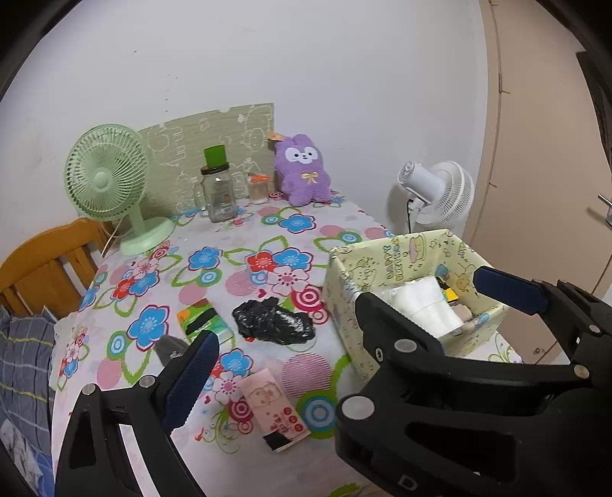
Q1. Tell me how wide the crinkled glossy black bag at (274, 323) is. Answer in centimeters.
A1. approx. 6cm

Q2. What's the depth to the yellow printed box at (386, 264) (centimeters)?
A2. approx. 30cm

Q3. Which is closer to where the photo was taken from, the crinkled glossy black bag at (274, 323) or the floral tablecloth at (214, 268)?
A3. the crinkled glossy black bag

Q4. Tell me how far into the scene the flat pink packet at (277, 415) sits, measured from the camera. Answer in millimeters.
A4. approx. 202mm

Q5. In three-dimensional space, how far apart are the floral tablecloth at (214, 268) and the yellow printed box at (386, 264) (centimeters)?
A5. approx. 30cm

